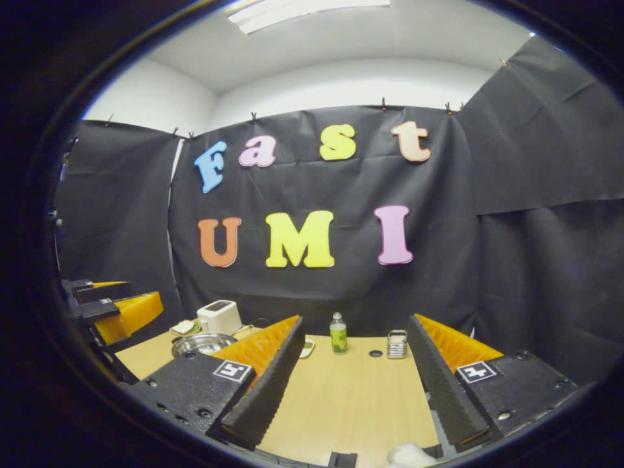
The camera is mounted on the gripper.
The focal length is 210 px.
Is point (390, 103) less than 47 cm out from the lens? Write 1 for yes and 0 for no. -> 0
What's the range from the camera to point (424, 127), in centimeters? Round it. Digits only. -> 88
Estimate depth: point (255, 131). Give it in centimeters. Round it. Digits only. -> 116
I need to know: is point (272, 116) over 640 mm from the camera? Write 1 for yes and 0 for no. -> 1
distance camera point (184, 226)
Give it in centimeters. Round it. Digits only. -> 118
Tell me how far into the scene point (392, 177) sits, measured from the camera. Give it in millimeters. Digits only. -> 916
